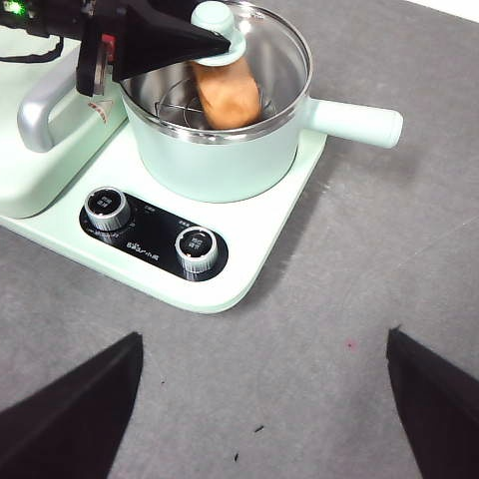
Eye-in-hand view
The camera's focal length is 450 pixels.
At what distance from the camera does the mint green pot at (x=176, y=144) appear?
Approximately 343 mm.
